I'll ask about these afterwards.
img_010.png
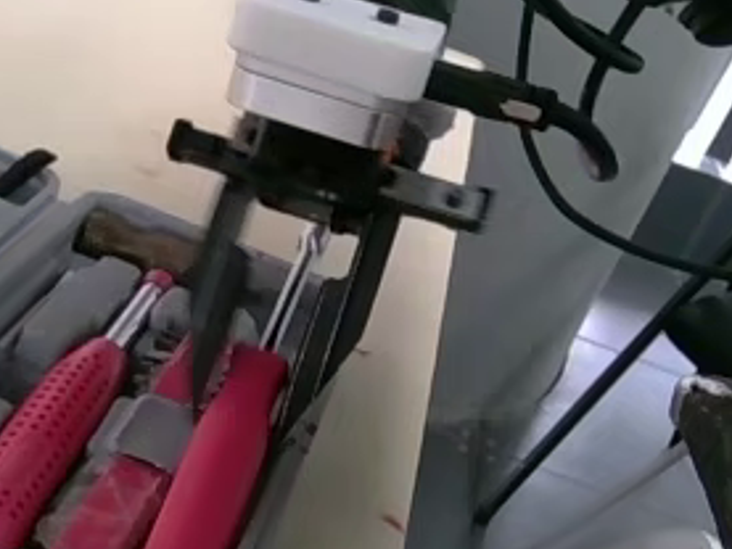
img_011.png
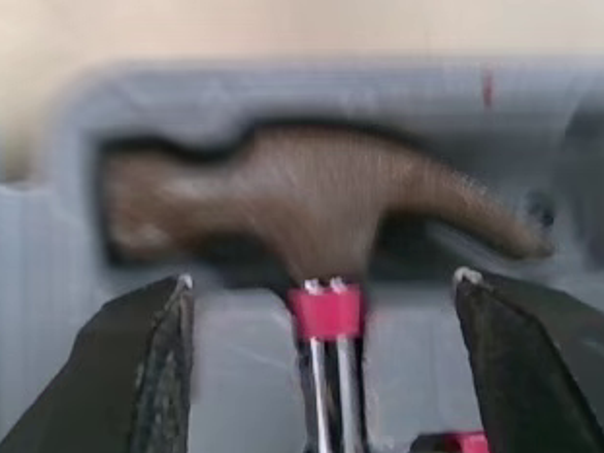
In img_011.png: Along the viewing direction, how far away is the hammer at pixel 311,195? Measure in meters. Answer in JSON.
{"result_m": 0.127}
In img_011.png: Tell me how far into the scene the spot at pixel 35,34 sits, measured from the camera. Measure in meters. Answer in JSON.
{"result_m": 0.138}
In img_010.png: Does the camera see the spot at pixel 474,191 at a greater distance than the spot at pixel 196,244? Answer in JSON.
{"result": false}
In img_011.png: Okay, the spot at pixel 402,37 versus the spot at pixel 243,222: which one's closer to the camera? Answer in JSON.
{"result": "spot at pixel 243,222"}
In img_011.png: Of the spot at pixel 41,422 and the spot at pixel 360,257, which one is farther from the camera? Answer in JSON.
{"result": "spot at pixel 360,257"}
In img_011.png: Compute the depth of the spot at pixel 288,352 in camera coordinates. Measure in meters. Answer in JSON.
{"result_m": 0.123}
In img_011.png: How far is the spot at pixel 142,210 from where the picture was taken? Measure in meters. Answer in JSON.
{"result_m": 0.121}
